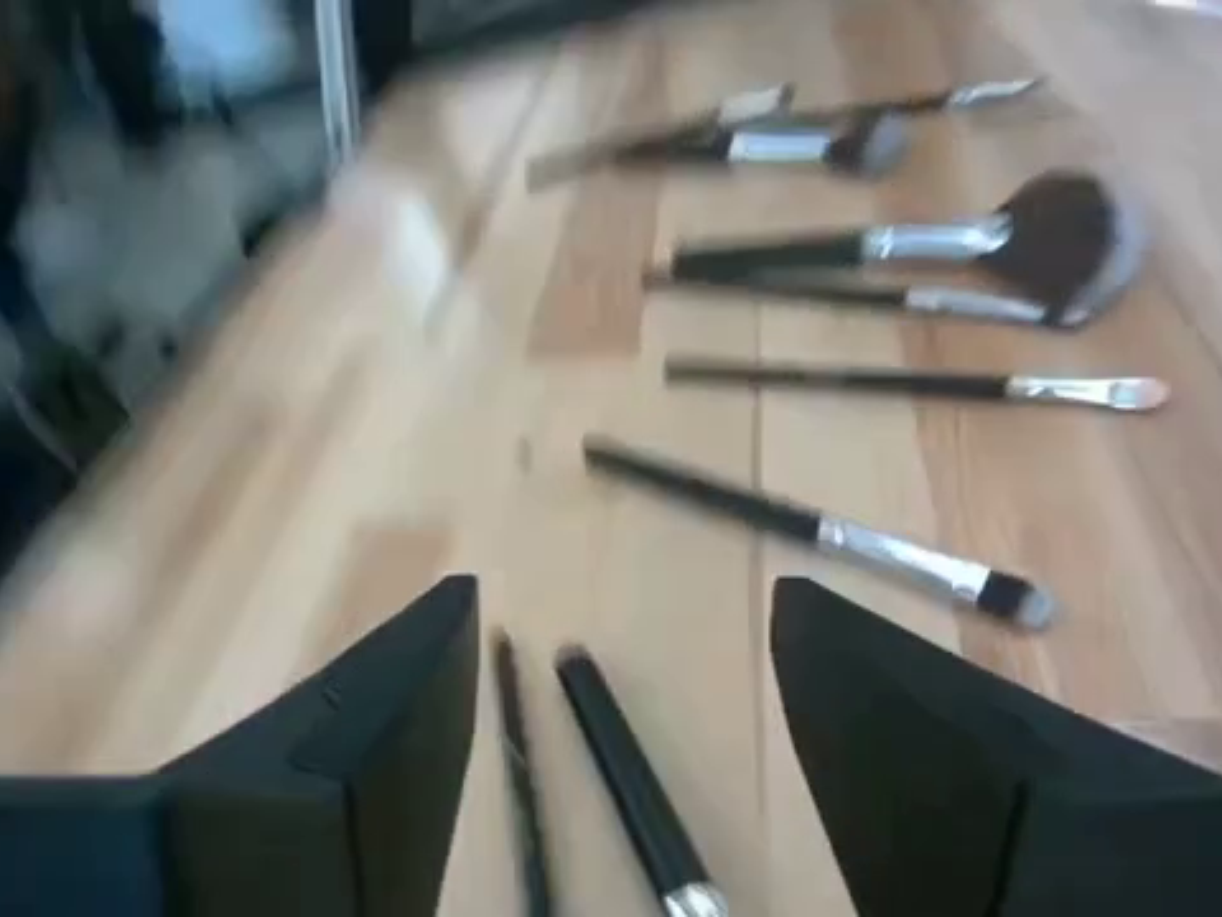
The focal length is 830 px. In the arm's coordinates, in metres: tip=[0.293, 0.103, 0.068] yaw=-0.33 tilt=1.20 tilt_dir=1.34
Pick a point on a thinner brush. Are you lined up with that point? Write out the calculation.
Thinner brush: at (955, 576)
Going straight down, the gripper lands at: (703, 861)
Offset right in the picture: about 0.068 m
Offset up in the picture: about 0.060 m
Picture right, in the arm's axes = (cos(yaw), sin(yaw)) = (cos(-0.33), sin(-0.33)) = (0.946, -0.324)
Picture up, in the arm's axes = (-sin(yaw), cos(yaw)) = (0.324, 0.946)
Move = offset right * picture right + offset up * picture up = 0.068 * (0.946, -0.324) + 0.060 * (0.324, 0.946) = (0.084, 0.035) m
New position = tip + move = (0.293, 0.103) + (0.084, 0.035) = (0.377, 0.138) m
Distance to move = sqrt(0.084^2 + 0.035^2) = 0.091 m
Lined up (within 0.02 m)? 0.091 >= 0.02, so no
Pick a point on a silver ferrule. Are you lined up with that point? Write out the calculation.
Silver ferrule: at (966, 240)
Going straight down, the gripper lands at: (703, 861)
Offset right in the picture: about 0.115 m
Offset up in the picture: about 0.188 m
Picture right, in the arm's axes = (cos(yaw), sin(yaw)) = (cos(-0.33), sin(-0.33)) = (0.946, -0.324)
Picture up, in the arm's axes = (-sin(yaw), cos(yaw)) = (0.324, 0.946)
Move = offset right * picture right + offset up * picture up = 0.115 * (0.946, -0.324) + 0.188 * (0.324, 0.946) = (0.170, 0.141) m
New position = tip + move = (0.293, 0.103) + (0.170, 0.141) = (0.463, 0.244) m
Distance to move = sqrt(0.170^2 + 0.141^2) = 0.221 m
Lined up (within 0.02 m)? 0.221 >= 0.02, so no
